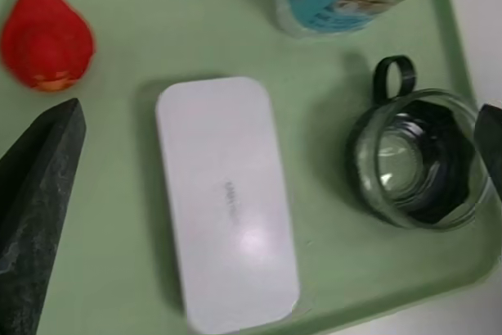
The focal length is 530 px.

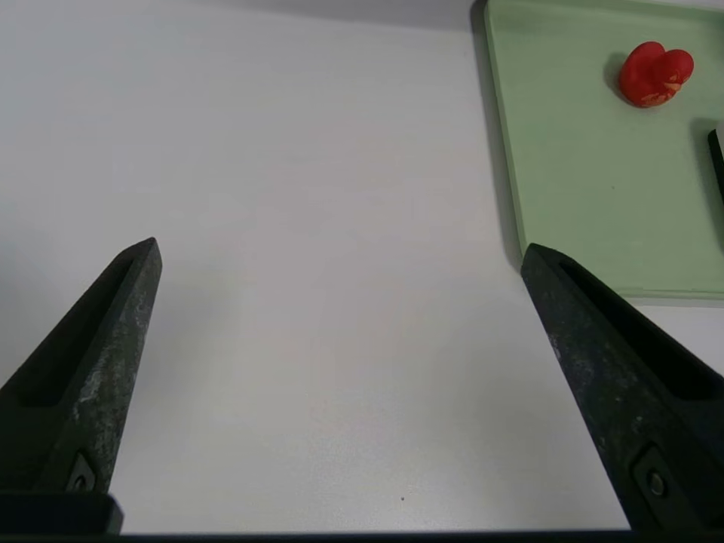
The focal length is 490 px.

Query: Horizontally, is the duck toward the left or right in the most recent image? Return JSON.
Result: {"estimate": "right"}
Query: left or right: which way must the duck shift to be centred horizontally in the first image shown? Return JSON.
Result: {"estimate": "right"}
